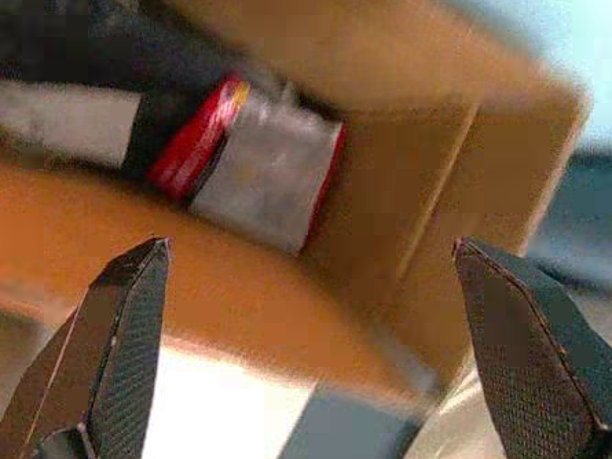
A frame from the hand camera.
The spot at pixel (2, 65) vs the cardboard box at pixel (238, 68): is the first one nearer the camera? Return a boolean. True
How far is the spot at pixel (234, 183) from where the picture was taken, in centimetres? The distance from the camera to the spot at pixel (234, 183) is 50.1 cm.
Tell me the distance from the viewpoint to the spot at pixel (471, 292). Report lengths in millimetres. The spot at pixel (471, 292) lies at roughly 108 mm from the camera.
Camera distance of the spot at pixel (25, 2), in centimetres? The distance from the camera to the spot at pixel (25, 2) is 35.7 cm.
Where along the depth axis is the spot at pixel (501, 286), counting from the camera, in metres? The depth of the spot at pixel (501, 286) is 0.096 m.
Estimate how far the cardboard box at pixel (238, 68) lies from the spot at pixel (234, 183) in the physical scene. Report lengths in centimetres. The distance of the spot at pixel (234, 183) from the cardboard box at pixel (238, 68) is about 10.3 cm.
